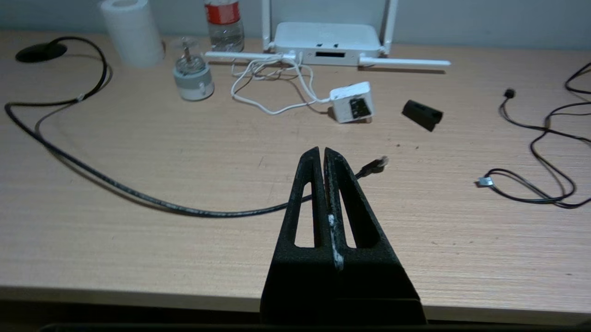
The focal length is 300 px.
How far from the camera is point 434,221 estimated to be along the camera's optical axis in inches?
13.19

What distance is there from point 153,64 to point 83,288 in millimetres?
423

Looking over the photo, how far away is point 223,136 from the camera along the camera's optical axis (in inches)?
16.51

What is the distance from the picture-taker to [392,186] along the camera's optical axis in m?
0.37

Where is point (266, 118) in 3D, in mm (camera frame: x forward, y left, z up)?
(449, 47, 77)

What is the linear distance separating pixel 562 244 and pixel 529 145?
0.549 feet

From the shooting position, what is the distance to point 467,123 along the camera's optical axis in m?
0.46

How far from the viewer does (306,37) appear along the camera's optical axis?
583 mm

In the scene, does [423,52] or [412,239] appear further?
[423,52]

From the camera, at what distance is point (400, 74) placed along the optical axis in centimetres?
55.3

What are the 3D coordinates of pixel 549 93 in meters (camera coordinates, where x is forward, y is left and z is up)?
(0.524, -0.444, 0.135)

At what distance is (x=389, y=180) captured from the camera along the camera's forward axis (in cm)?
37.5

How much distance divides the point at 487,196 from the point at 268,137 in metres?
0.29

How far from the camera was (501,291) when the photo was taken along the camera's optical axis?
283mm

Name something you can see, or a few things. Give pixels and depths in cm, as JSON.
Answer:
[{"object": "white router", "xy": [327, 38], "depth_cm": 57.6}, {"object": "white adapter", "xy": [353, 101], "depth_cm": 43.3}]

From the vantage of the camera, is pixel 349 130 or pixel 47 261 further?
pixel 349 130

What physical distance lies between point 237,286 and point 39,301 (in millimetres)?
196

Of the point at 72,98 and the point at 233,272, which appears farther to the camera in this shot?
the point at 72,98
